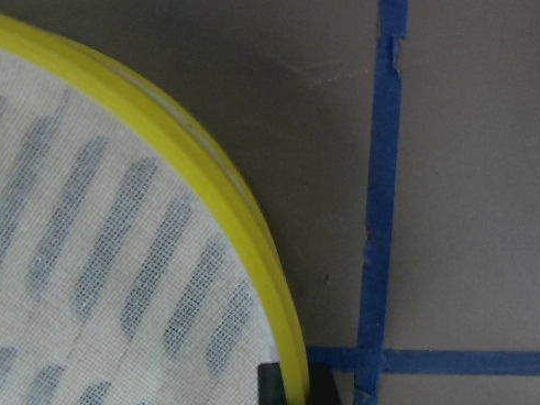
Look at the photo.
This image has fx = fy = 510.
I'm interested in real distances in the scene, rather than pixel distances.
direct distance pixel x=156, y=397–pixel x=361, y=64 ... 12.9 centimetres
depth diff pixel x=284, y=163 - pixel x=251, y=316 ... 2.9 centimetres
distance from pixel x=284, y=163 to pixel x=526, y=67 ... 8.9 centimetres
pixel x=471, y=45 distance from viewpoint ... 17.7 centimetres
depth reading for pixel x=99, y=68 ... 12.1 centimetres
depth at pixel x=156, y=397 ... 16.0 centimetres
